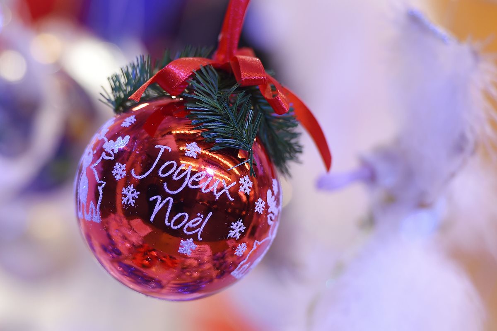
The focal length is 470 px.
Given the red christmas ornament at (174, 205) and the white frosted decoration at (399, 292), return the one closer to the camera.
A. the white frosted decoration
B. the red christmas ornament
B.
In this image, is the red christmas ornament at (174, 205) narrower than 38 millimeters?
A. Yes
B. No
B.
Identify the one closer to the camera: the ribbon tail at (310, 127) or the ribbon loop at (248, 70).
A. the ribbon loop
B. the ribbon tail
A.
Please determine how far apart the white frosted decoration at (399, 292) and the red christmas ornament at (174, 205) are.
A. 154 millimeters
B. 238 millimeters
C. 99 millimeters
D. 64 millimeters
A.
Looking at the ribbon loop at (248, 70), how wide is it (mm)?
16 millimeters
